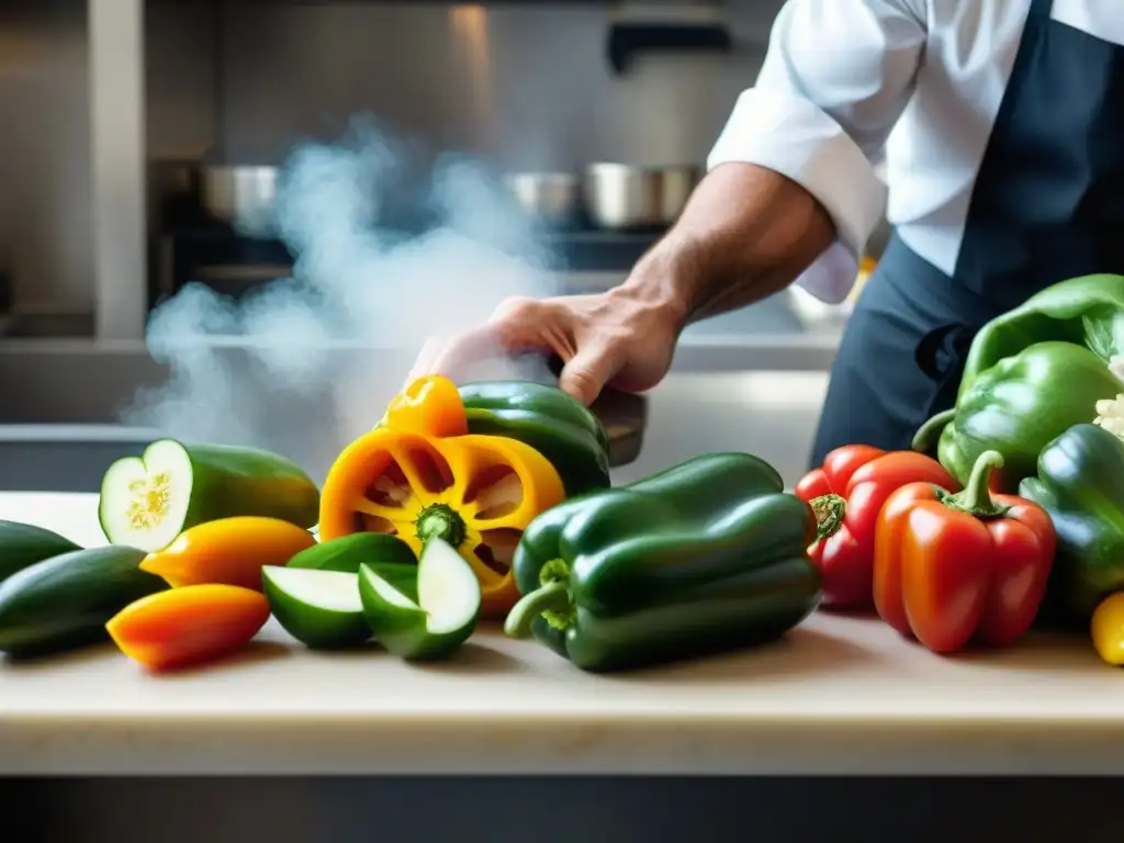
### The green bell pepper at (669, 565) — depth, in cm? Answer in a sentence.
The green bell pepper at (669, 565) is at a depth of 97.1 cm.

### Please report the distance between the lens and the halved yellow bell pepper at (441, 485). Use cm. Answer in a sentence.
From the lens, the halved yellow bell pepper at (441, 485) is about 108.2 cm away.

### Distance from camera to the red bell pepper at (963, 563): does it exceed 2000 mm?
No

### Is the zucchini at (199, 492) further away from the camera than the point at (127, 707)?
Yes

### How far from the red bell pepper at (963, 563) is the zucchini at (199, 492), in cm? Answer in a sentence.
As the crow flies, the zucchini at (199, 492) to the red bell pepper at (963, 563) is 38.1 cm.

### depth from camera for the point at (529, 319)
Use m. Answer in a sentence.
The distance from the camera to the point at (529, 319) is 1.341 m.

